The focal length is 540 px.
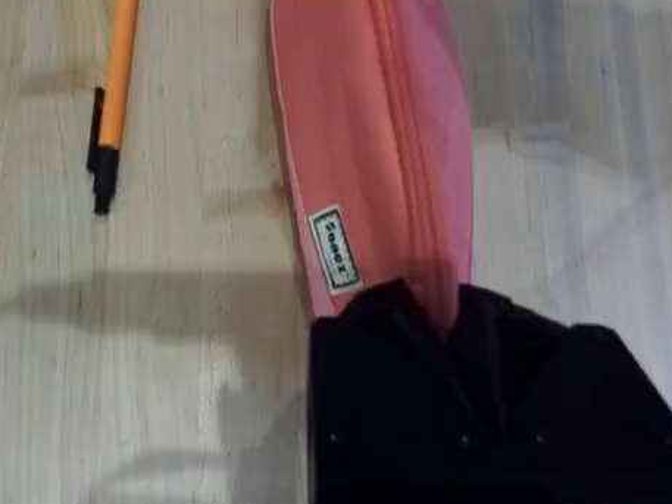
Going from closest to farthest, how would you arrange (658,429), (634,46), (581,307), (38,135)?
1. (658,429)
2. (38,135)
3. (581,307)
4. (634,46)

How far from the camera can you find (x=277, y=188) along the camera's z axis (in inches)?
10.74

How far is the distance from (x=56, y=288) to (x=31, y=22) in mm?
137

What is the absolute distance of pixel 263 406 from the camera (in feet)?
0.832

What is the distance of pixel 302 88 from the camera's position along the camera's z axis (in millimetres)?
217

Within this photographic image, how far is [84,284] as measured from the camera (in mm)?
246

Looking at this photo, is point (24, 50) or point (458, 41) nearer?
point (24, 50)

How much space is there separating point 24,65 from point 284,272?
0.166m

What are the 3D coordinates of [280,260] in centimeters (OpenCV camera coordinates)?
(-2.8, 0.4, 26.7)

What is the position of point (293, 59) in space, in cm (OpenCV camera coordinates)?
(-1.8, -7.9, 22.0)

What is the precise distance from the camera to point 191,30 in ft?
0.912

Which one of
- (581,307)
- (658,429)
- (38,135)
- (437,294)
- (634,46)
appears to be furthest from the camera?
(634,46)

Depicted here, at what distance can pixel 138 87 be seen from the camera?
0.877ft

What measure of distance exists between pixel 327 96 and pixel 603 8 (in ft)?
0.728

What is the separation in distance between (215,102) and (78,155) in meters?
0.073

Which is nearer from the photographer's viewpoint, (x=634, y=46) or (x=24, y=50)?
(x=24, y=50)

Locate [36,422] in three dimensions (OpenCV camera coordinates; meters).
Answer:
(-0.135, 0.077, 0.232)

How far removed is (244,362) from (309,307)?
0.135ft

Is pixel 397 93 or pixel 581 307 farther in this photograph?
pixel 581 307

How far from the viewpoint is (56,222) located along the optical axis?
248 millimetres

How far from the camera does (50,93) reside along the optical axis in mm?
258

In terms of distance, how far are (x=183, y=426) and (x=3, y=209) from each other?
0.439 feet

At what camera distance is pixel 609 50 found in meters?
0.327
